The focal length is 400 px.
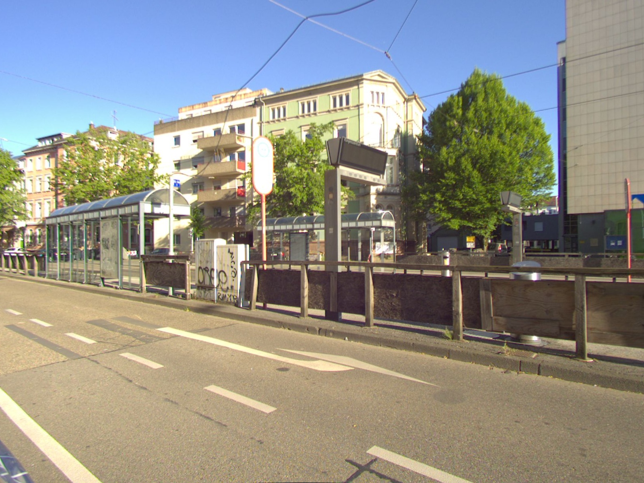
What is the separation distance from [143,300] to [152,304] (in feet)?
1.67

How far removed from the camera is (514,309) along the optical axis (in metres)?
5.19

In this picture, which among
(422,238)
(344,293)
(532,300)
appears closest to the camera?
(532,300)

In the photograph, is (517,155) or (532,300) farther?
(517,155)

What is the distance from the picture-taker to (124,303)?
10.3m

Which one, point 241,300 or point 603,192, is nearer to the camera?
point 241,300

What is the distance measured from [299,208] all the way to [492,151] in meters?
14.7

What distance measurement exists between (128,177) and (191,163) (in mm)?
6848

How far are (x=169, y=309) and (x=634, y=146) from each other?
121 ft

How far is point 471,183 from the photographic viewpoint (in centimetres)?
2879

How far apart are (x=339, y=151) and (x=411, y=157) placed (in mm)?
35099

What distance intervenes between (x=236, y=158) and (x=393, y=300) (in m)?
38.2

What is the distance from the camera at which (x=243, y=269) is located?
345 inches

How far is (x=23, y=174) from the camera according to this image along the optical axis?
193 feet

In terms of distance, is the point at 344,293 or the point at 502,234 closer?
the point at 344,293

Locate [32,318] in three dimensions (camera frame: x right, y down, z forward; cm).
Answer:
(-600, 155, 808)

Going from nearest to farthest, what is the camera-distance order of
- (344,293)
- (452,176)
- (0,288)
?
(344,293)
(0,288)
(452,176)

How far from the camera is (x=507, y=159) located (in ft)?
91.9

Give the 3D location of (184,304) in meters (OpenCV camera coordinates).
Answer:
(-3.16, 1.40, 9.07)

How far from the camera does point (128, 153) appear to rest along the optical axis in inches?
1739

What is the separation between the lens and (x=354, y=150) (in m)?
7.43

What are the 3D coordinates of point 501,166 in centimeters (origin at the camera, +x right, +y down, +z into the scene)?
(1238, -507, 2830)

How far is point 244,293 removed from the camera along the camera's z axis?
874cm
